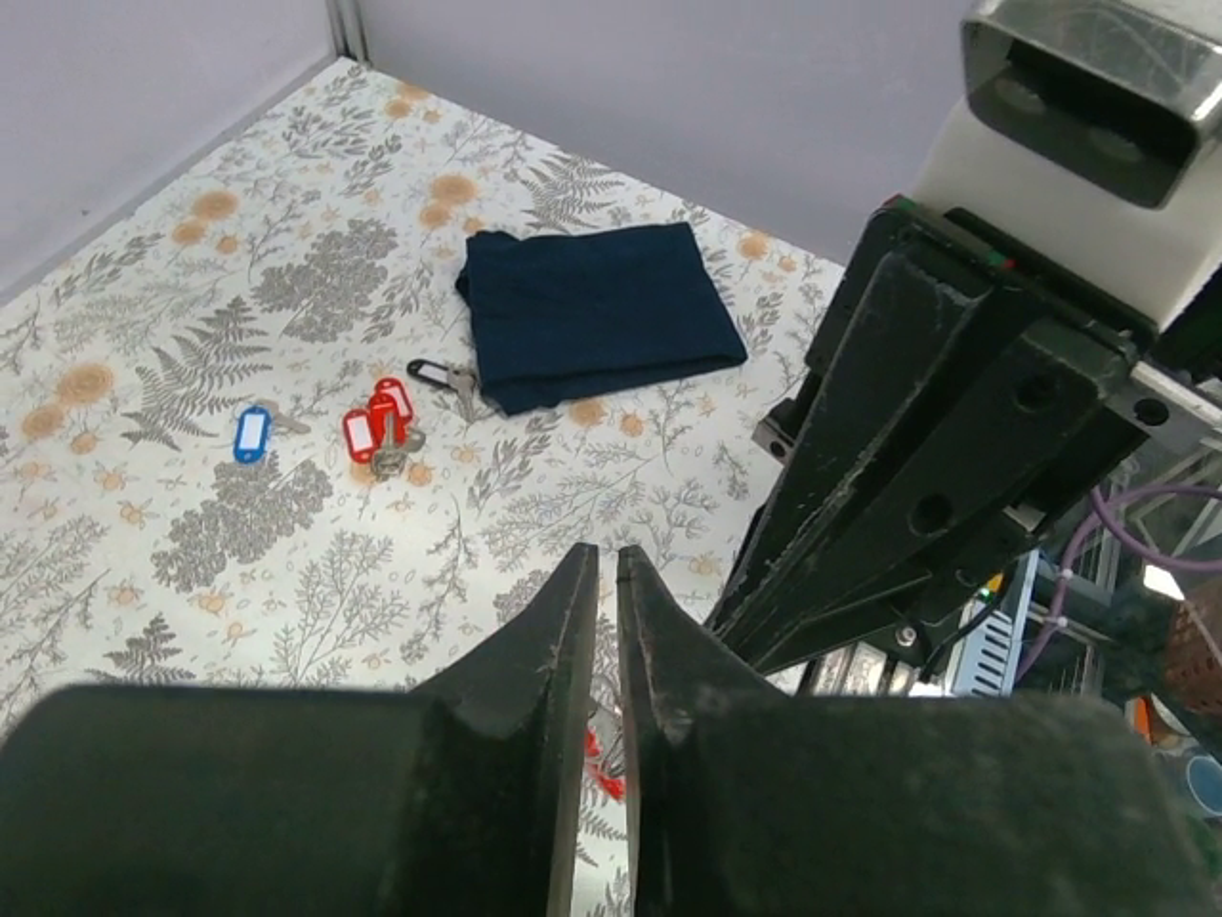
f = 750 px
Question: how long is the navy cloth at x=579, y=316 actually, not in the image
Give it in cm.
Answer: Best guess, 22.0 cm.

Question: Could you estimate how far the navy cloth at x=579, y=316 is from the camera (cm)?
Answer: Around 63.4 cm.

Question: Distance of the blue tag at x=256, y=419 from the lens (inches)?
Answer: 22.6 in or so.

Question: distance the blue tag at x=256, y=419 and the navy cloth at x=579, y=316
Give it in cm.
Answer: About 27.1 cm apart.

